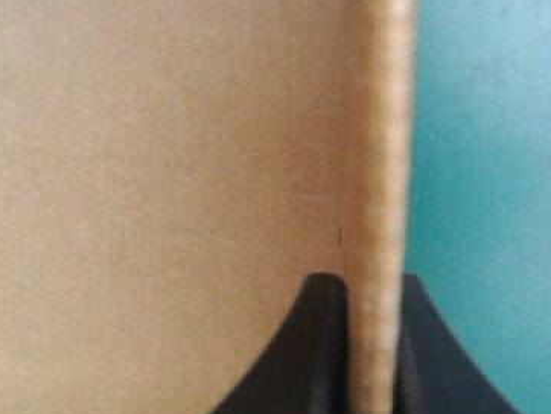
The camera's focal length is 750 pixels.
1. The spot at (469, 101): less than 100 mm from camera?
Nope.
2. How far is the spot at (226, 230) from where the picture was taken?
183 mm.
3. distance from camera to the spot at (324, 288)?
114 mm.
4. What's the camera's distance to the spot at (471, 140)?
175 mm.
5. The spot at (512, 276) — depth?
181 mm.
6. How much distance separates the camera from the spot at (433, 117)?
175 mm.
